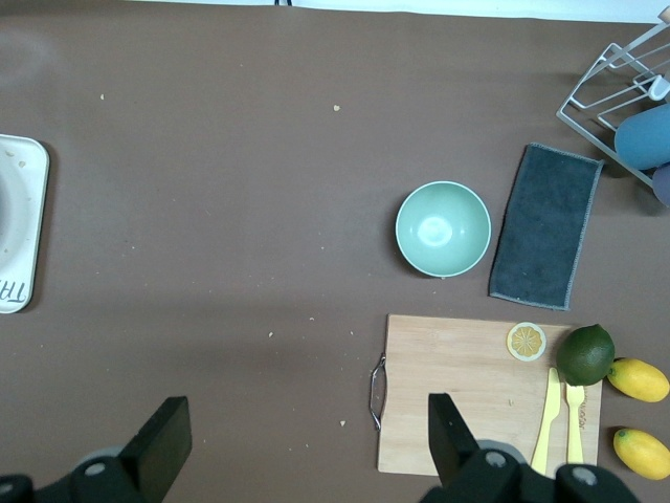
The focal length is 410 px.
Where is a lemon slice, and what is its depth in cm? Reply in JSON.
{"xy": [527, 340], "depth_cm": 60.2}
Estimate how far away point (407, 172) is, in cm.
61.3
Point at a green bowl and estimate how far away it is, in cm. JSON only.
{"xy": [443, 224], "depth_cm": 60.0}
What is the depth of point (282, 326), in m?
0.612
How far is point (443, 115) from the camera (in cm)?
61.3
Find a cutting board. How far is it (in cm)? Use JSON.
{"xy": [454, 356], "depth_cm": 60.3}
